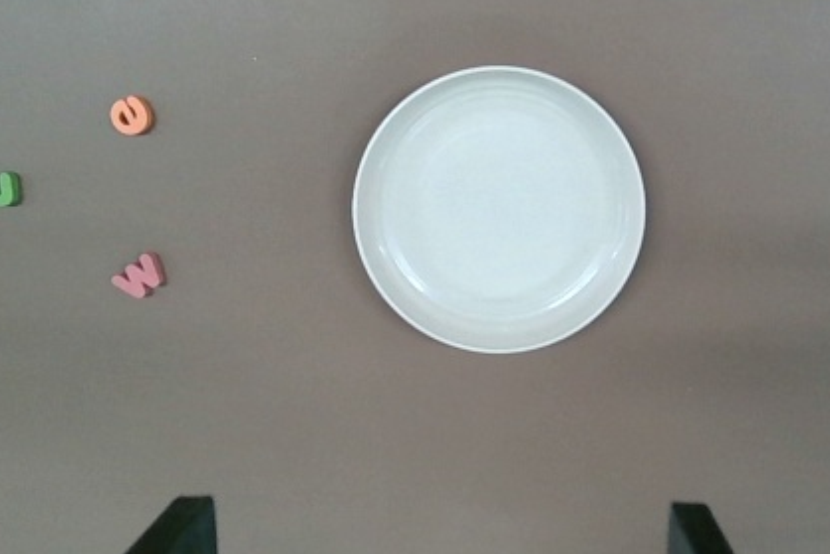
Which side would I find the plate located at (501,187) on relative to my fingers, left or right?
Right.
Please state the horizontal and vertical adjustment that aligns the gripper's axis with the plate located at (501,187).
Right by 0.016 meters, then up by 0.052 meters.
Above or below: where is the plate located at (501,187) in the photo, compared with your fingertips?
Above.
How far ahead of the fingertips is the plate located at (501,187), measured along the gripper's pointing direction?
0.381 meters.
